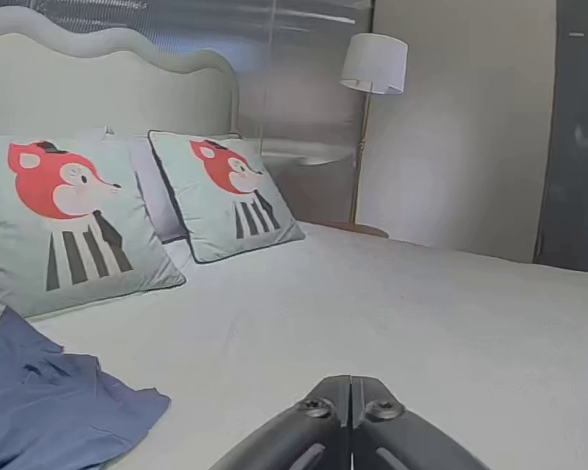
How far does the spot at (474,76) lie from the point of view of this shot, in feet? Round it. 8
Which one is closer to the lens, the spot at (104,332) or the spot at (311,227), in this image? spot at (104,332)
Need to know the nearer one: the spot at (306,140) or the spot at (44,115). spot at (44,115)
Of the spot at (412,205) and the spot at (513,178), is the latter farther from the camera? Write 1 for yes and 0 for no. 0
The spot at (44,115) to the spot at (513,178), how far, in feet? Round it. 9
